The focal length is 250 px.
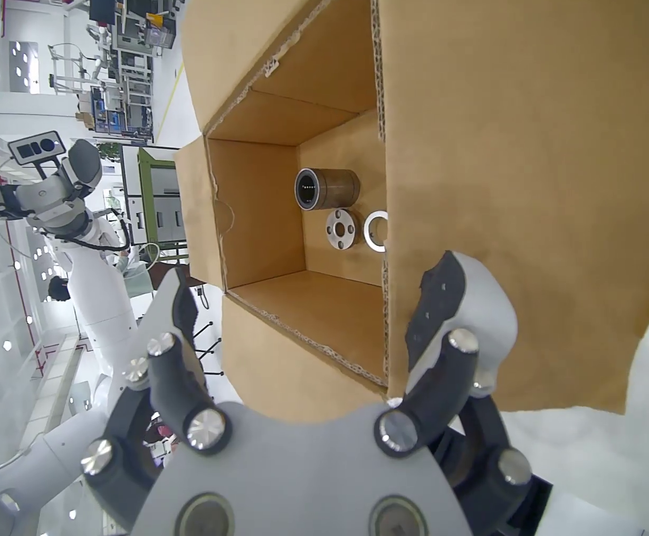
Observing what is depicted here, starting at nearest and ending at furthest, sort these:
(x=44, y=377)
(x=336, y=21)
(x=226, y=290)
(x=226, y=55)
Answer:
(x=336, y=21)
(x=226, y=55)
(x=226, y=290)
(x=44, y=377)

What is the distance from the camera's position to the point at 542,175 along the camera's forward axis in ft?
0.360

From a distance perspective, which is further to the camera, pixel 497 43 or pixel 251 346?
pixel 251 346

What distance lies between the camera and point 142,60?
4.055m

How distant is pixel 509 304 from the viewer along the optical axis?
0.079m

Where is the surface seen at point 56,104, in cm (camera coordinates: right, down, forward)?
(-524.2, -318.6, 408.9)

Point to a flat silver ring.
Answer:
(375,231)

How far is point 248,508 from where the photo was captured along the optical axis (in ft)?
0.149

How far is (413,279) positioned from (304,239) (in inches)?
13.37

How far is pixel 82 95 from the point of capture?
4171mm

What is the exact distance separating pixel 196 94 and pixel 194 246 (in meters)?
0.233

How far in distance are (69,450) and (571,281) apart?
0.669 m

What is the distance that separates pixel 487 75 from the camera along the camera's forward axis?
0.359 feet

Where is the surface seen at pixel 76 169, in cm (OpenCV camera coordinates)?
(-31.6, -12.5, 28.1)

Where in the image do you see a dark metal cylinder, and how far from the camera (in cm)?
(329,189), 30.2 cm

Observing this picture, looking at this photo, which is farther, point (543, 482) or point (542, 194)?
point (543, 482)

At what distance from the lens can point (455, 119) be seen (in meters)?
0.119

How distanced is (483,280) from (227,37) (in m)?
0.272

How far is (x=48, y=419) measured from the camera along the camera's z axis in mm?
3560
